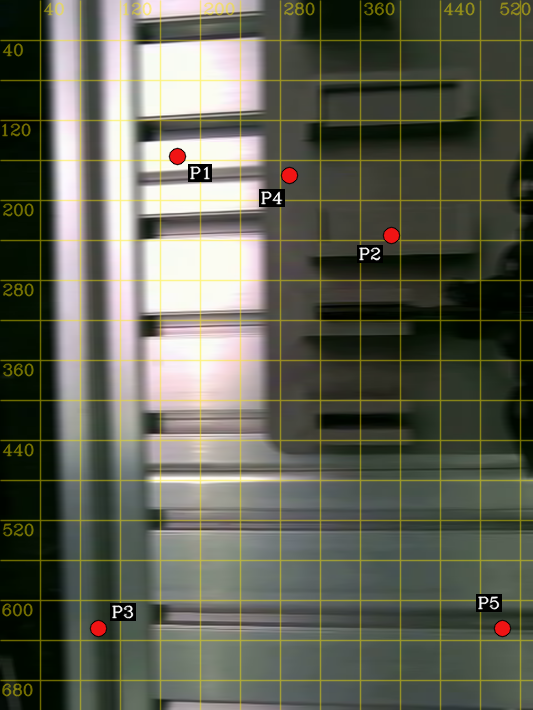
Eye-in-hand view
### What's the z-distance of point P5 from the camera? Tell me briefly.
Around 172 millimetres.

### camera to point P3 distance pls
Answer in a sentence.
I'd estimate 179 millimetres.

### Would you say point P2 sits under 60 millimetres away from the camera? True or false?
false

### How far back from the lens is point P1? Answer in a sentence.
Its depth is about 176 millimetres.

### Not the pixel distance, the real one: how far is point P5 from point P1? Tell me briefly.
Estimated: 228 millimetres.

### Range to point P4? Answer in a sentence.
I'd estimate 167 millimetres.

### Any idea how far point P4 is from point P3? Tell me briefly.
Around 198 millimetres.

